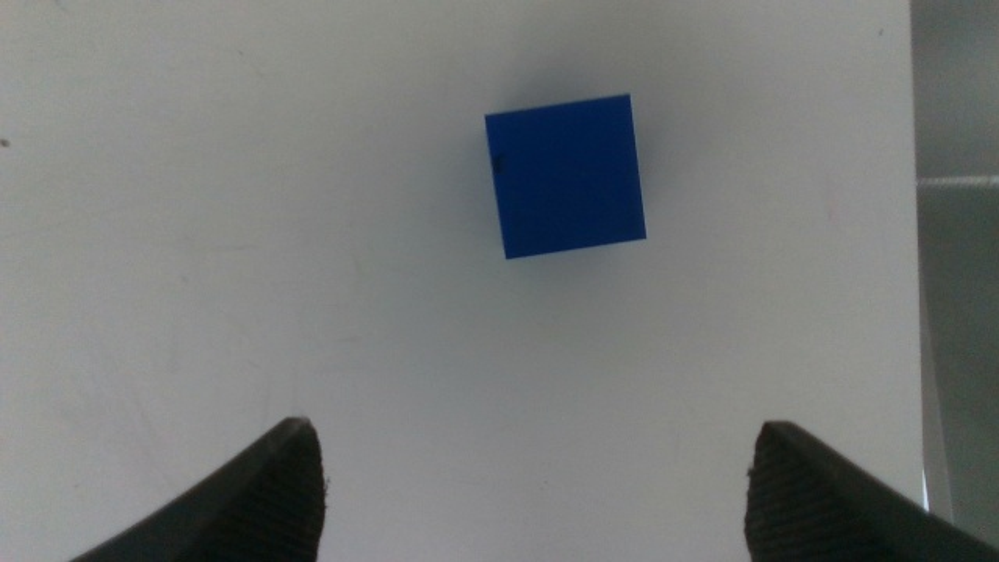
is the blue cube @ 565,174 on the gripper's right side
Yes
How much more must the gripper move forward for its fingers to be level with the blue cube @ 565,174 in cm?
13.2 centimeters
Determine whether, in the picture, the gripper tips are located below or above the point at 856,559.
Above
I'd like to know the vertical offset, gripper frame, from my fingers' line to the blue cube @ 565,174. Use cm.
Up by 2.5 centimeters
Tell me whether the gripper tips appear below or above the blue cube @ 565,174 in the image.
Below
